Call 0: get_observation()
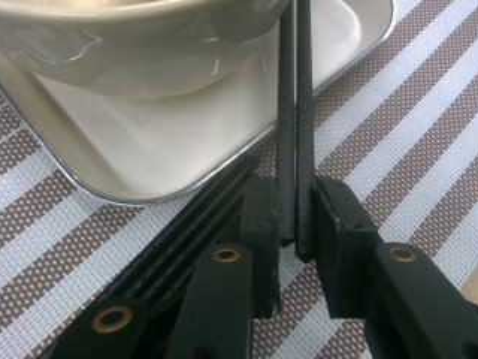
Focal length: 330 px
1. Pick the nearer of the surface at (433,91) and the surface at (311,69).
the surface at (311,69)
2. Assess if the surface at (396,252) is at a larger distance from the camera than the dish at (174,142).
no
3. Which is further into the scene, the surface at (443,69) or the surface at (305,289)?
the surface at (443,69)
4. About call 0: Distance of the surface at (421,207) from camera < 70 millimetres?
no
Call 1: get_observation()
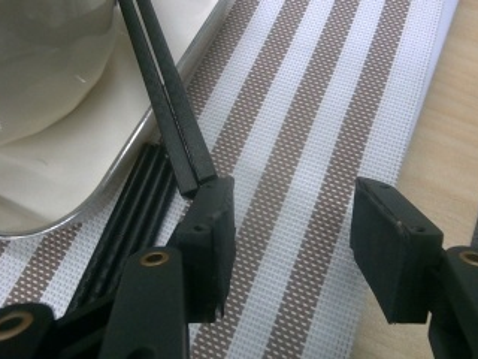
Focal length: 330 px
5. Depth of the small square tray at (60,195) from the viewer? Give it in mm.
130 millimetres
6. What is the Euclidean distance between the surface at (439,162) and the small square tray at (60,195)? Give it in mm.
160 millimetres
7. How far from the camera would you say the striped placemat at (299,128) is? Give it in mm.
133 millimetres
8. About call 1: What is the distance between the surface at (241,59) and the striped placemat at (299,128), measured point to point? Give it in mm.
43 millimetres
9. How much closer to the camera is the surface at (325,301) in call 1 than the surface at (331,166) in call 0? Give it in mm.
22 millimetres
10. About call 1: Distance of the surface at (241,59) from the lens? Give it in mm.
147 millimetres
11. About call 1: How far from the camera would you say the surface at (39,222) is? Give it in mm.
126 millimetres
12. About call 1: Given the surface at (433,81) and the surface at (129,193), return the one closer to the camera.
the surface at (129,193)
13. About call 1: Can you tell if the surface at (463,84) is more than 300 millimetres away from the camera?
no
